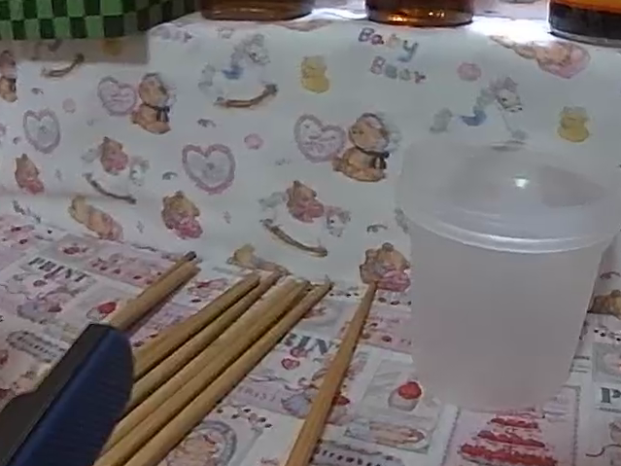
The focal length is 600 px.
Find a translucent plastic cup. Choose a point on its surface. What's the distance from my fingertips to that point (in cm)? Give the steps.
Where the fingertips would meet: at (390, 321), depth: about 12.9 cm
Translucent plastic cup: at (511, 227), depth: about 20.6 cm
Ahead = object depth - fingertip depth = 20.6 - 12.9 = 7.7 cm
Right of the fingertips: about 4.3 cm
Down from the fingertips: about -1.2 cm
Total distance = sqrt(ahead^2 + right^2 + down^2) = sqrt(7.7^2 + 4.3^2 + (-1.2)^2) = 8.9 cm
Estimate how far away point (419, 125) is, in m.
0.301
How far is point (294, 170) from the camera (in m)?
0.327
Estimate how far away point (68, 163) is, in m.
0.362
